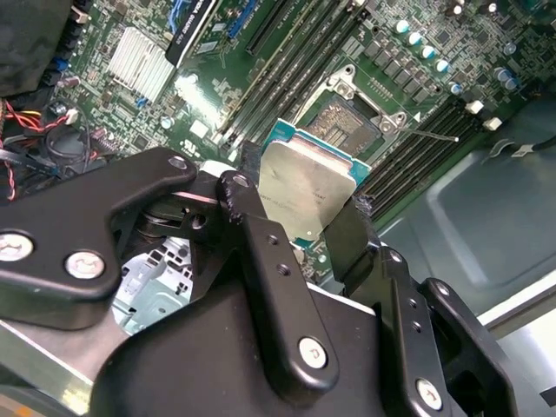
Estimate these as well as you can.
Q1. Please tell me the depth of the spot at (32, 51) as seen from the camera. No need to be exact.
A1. 24cm

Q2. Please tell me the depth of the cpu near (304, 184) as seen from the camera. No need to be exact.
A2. 15cm

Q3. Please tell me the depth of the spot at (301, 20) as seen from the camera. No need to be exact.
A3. 25cm

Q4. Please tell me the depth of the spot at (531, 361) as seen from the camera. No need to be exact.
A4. 31cm

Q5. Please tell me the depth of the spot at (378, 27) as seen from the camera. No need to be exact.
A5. 24cm

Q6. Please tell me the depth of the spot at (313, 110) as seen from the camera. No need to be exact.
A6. 28cm

